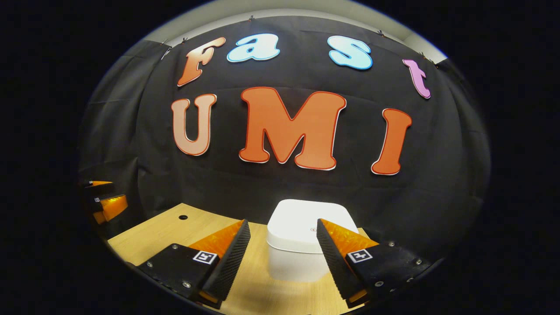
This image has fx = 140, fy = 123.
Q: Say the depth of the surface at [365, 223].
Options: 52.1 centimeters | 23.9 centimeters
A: 52.1 centimeters
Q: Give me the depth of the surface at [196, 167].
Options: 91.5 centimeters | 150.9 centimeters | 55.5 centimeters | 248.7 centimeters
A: 55.5 centimeters
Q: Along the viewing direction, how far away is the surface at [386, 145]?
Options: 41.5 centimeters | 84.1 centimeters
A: 41.5 centimeters
